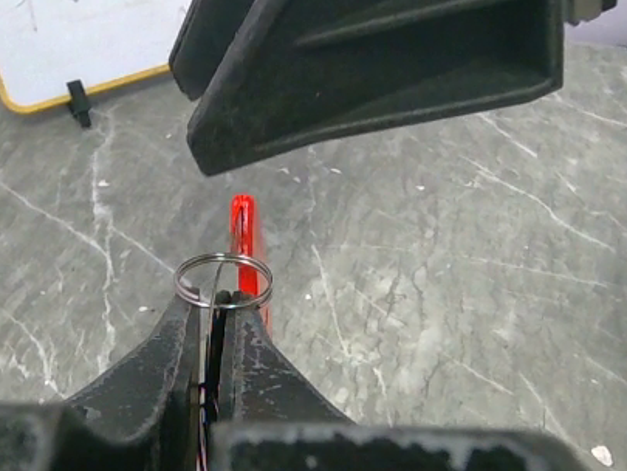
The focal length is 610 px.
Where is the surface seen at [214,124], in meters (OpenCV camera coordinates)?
(-0.022, -0.024, 0.132)

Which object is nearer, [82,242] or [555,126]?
[82,242]

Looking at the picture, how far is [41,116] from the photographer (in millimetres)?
552

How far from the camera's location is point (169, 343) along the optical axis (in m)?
0.11

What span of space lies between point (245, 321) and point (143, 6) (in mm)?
526

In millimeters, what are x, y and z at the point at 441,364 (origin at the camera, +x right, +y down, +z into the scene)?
(73, 75, 359)

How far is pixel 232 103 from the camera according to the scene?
13.0 centimetres

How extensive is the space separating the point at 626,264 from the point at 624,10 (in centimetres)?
34.4

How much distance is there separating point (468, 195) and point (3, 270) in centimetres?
34.3

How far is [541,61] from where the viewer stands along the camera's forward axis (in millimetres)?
127

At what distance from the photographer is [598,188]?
1.520ft

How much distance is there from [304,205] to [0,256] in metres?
0.23

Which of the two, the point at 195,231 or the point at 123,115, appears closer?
the point at 195,231

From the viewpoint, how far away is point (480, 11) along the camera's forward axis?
130 mm

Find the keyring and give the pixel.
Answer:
(225, 256)

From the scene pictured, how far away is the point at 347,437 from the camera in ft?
0.11

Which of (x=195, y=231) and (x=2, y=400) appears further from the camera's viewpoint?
(x=195, y=231)

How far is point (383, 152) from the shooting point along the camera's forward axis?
50.0 cm
